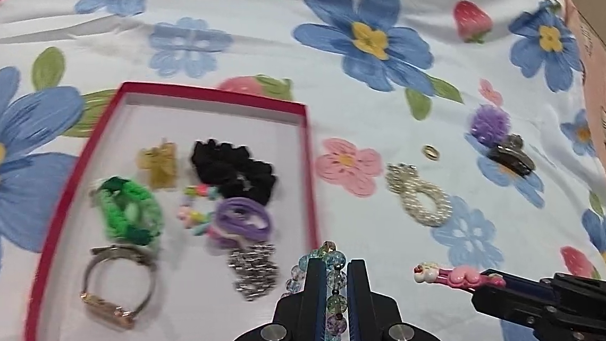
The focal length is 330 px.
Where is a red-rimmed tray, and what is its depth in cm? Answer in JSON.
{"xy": [197, 313], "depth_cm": 21.0}
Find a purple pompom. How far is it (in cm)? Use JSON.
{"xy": [489, 125], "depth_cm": 51.0}
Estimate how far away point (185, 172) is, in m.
0.281
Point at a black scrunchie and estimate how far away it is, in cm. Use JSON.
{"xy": [227, 166], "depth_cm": 27.6}
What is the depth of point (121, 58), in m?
0.326
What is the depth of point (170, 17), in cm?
36.5
